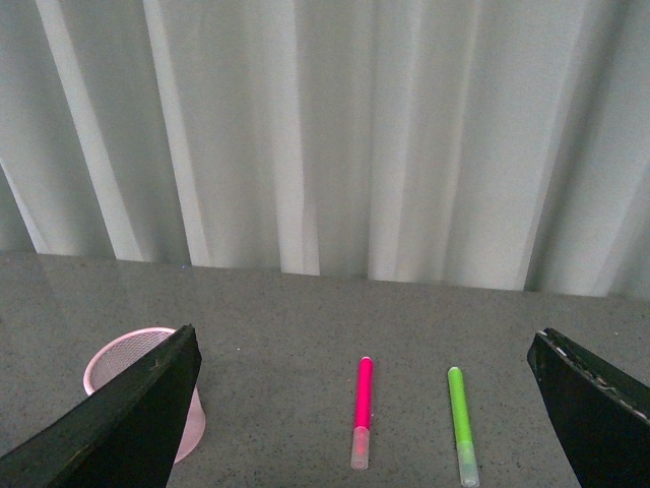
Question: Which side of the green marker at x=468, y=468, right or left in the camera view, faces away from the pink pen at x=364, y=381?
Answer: Right.

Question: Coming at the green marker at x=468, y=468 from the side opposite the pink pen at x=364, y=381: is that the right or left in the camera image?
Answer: Right.

